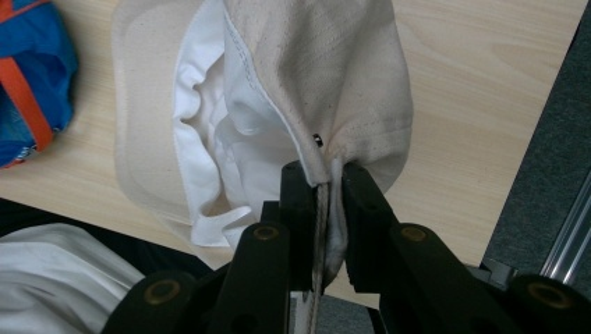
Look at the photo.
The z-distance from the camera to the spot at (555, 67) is 0.248 m.
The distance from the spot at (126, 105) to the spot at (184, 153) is 0.081 m.
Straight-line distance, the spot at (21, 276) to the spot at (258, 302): 0.432 m.
